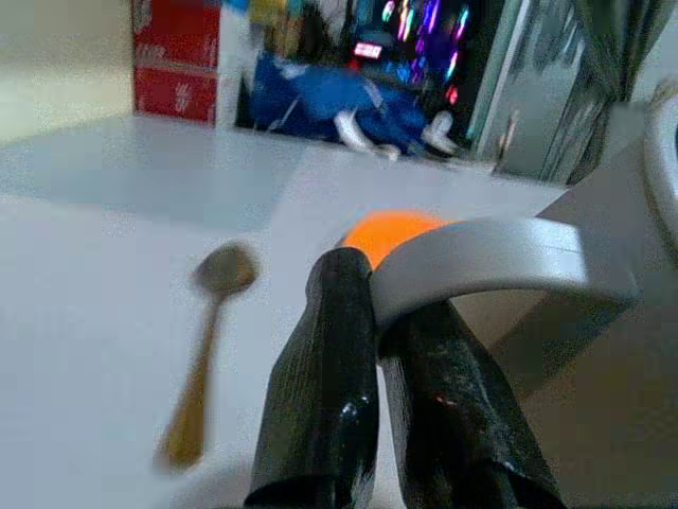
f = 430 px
(1) Can you tell me which is farther away, pixel column 220, row 54 or pixel column 263, row 231?
Solution: Pixel column 220, row 54.
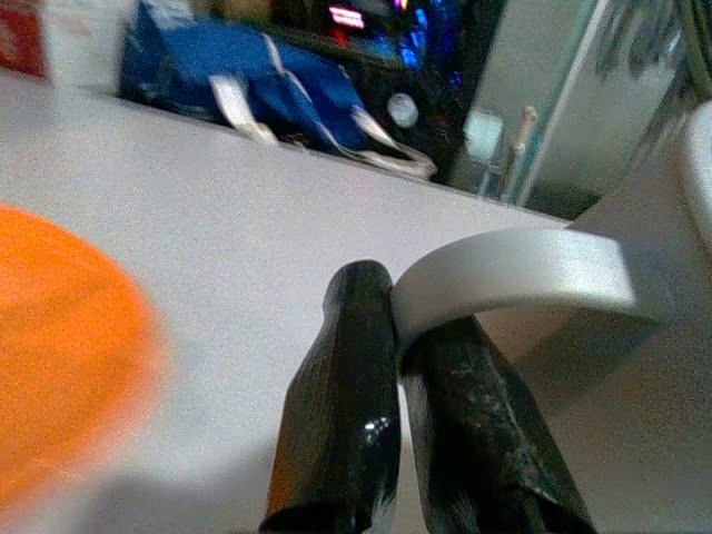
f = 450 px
(2) Can you tell me which is farther away, pixel column 257, row 51 or pixel column 427, row 326?
Solution: Pixel column 257, row 51.
